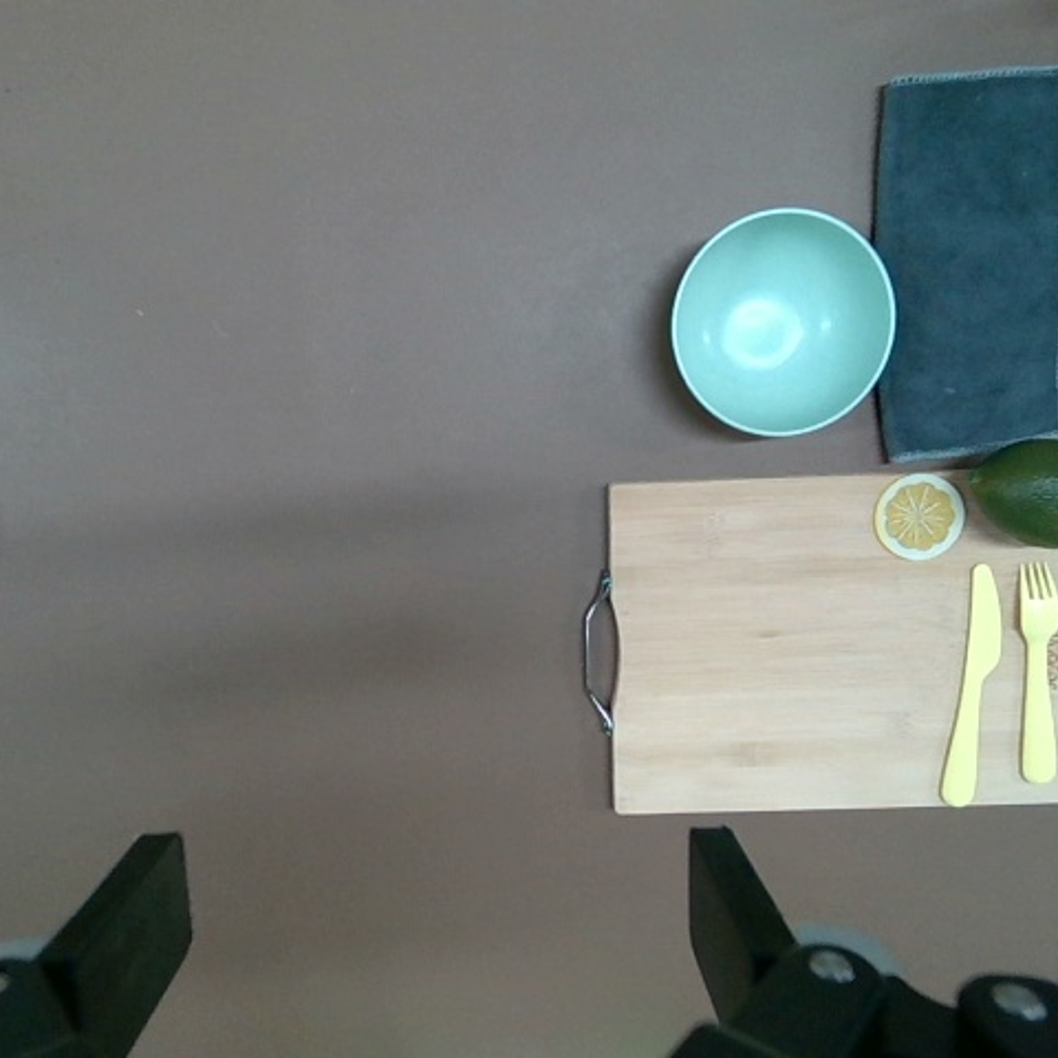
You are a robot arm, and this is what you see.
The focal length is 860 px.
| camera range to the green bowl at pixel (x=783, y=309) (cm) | 54.5 |
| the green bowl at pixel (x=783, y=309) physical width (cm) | 13.3 |
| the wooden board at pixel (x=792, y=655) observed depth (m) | 0.585 |
